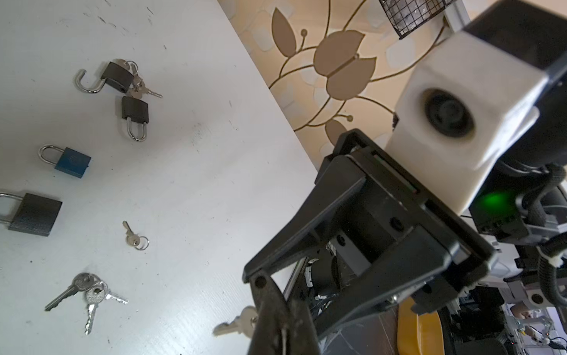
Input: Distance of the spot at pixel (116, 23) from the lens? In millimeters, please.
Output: 385mm
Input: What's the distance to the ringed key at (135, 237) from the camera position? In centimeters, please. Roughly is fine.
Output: 31cm
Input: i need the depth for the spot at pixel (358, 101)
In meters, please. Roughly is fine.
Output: 0.65m
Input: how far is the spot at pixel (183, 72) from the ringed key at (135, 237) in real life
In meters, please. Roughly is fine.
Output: 0.28m
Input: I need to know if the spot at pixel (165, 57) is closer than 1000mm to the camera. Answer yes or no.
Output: yes
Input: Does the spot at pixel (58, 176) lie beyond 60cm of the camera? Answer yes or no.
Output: no
